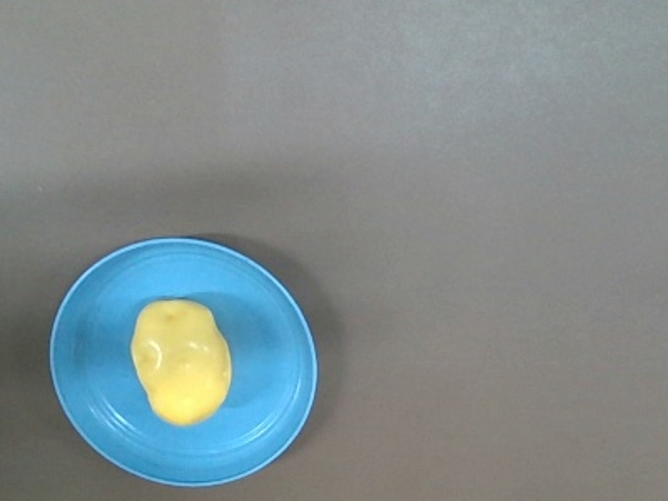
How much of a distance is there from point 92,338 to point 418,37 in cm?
32.0

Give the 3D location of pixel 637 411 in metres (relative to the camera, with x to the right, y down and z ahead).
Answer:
(0.239, 0.127, 0.496)

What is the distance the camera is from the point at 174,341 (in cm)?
44.6

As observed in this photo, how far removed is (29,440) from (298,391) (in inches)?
8.91

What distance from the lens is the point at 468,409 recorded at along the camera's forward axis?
1.638ft

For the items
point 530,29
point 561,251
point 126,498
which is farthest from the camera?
point 126,498

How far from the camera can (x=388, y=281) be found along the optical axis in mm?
480

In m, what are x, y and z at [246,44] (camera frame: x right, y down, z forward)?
(-0.059, -0.138, 0.449)

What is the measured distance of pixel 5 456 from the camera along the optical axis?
0.519m

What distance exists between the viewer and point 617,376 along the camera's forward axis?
0.490m

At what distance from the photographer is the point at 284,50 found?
449mm

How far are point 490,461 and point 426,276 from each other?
0.165 m

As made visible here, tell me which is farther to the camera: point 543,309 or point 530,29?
point 543,309

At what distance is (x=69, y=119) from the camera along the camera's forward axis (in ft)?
1.516

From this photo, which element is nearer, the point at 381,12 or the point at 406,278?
the point at 381,12

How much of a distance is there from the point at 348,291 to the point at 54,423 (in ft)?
0.855

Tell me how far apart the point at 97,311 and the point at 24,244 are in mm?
73

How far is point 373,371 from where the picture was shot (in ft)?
1.623

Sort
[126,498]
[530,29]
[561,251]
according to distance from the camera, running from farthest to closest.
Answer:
[126,498] → [561,251] → [530,29]

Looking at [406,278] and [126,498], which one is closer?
[406,278]

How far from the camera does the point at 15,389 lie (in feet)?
1.660

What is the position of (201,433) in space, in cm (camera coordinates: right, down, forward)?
(-10.5, 14.5, 50.3)

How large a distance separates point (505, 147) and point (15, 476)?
0.467 metres
